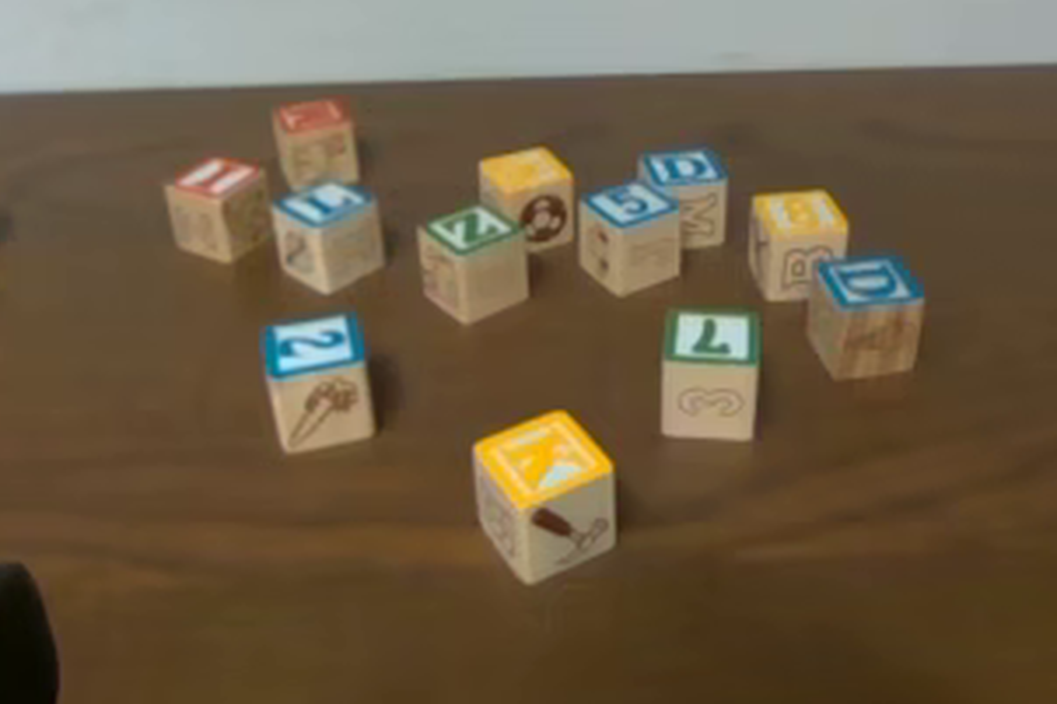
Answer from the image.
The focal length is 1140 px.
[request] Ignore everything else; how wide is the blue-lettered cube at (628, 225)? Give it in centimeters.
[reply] Approximately 3.9 centimeters.
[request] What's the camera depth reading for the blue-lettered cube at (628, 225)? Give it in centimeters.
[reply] It's about 42.3 centimeters away.
